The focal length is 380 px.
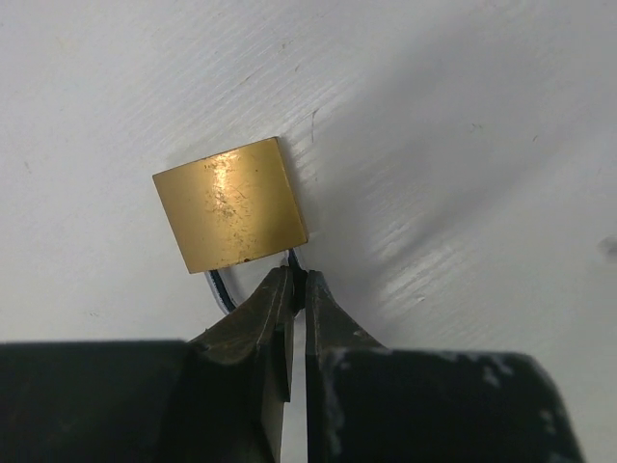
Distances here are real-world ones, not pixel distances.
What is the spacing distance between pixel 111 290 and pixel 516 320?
17.1 cm

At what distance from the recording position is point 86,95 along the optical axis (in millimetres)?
145

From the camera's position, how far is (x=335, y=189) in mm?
145

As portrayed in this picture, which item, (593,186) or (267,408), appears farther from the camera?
(593,186)

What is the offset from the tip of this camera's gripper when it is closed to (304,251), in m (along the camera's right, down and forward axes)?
(0.001, -0.010, 0.002)

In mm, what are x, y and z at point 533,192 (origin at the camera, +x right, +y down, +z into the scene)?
(82, -16, 140)

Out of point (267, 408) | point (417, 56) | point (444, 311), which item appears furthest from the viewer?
point (444, 311)

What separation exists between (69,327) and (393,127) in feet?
0.54

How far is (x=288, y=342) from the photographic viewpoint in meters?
0.10

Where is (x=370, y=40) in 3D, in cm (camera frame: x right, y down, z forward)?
(2.1, -6.9, 13.3)

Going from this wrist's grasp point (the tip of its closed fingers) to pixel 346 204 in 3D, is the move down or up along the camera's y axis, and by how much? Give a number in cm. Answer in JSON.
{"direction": "up", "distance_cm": 2.8}

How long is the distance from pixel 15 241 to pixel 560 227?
224 mm

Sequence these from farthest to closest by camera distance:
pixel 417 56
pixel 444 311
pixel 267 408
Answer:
pixel 444 311, pixel 417 56, pixel 267 408

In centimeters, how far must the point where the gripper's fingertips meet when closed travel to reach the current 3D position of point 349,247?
2.2

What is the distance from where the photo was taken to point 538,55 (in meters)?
0.13

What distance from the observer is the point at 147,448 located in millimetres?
29

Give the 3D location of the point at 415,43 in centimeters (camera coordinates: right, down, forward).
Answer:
(3.6, -6.7, 13.2)

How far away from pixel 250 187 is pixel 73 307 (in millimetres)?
103

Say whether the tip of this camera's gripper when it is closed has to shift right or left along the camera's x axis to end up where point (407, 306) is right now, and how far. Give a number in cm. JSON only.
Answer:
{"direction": "right", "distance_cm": 4.3}

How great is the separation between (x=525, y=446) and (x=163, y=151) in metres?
0.15

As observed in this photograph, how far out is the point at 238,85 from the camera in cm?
14.0

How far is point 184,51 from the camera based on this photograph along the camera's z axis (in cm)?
13.9

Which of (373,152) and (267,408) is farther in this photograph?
(373,152)

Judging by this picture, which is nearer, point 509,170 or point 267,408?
point 267,408

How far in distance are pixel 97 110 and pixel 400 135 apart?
0.385 ft

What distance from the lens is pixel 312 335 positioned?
0.08m

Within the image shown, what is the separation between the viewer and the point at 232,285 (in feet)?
0.52
